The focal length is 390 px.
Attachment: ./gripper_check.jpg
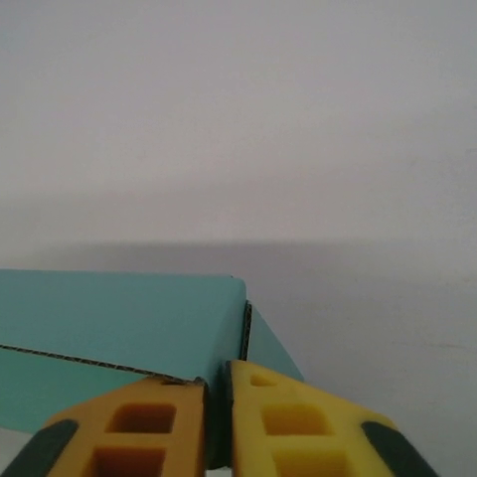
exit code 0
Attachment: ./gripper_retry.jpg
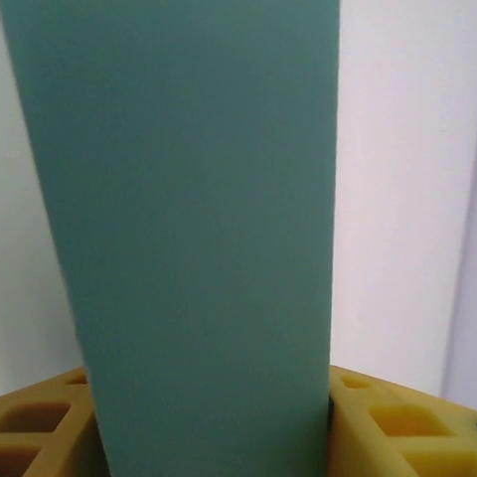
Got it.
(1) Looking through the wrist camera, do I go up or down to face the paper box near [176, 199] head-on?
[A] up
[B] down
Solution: A
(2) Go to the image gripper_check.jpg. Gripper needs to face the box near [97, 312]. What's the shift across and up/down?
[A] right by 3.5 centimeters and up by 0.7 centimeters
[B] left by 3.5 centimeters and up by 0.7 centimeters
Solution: B
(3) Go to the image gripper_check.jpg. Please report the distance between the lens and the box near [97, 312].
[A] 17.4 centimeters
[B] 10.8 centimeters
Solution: B
